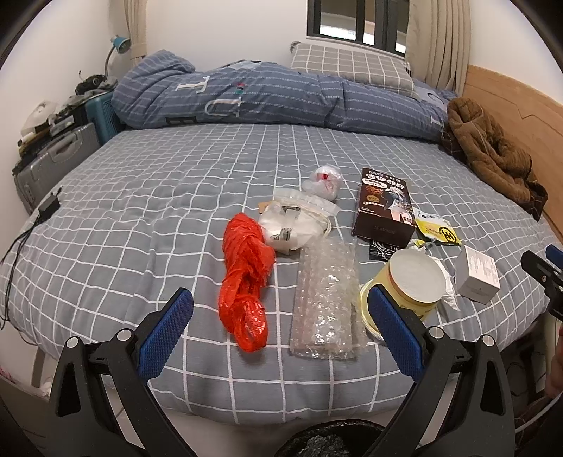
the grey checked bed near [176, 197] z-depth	365 mm.
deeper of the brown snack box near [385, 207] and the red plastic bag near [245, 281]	The brown snack box.
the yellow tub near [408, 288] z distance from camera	153 mm.
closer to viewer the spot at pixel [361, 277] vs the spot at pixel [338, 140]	The spot at pixel [361, 277].
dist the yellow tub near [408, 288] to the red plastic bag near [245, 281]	144 mm.
